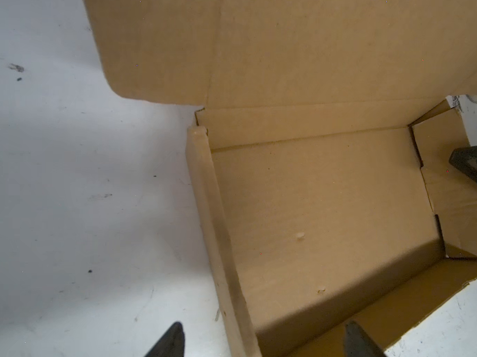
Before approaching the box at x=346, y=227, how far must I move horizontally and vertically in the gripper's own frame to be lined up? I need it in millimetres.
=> Move 83 mm right and 37 mm down.
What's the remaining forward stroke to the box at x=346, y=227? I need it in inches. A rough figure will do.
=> 5 in forward.
